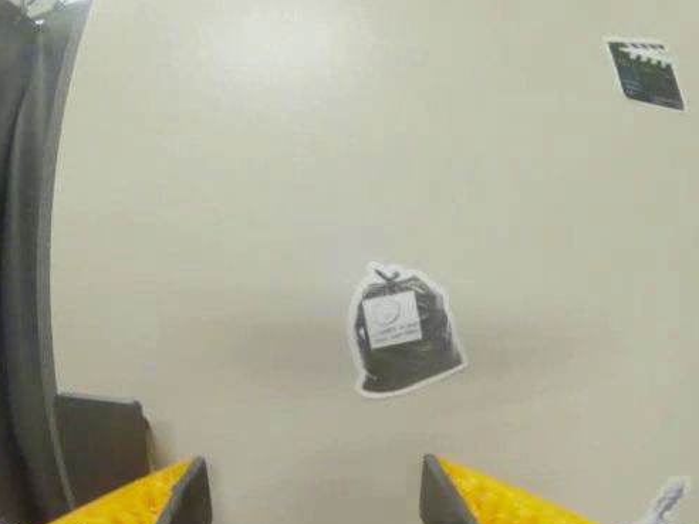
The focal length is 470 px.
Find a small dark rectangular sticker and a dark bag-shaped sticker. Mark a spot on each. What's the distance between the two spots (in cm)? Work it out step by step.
Small dark rectangular sticker: at (640, 56), depth ≈ 19.8 cm
Dark bag-shaped sticker: at (407, 347), depth ≈ 19.7 cm
Offset across the image ≈ 23.7 cm
Depth offset = 19.8 - 19.7 = 0.1 cm
Straight-line distance = √(offset across the image² + depth offset²) = √(23.7² + 0.1²) = 23.7 cm
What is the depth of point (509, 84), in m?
0.202
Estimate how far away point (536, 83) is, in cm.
20.1
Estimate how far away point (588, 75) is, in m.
0.199
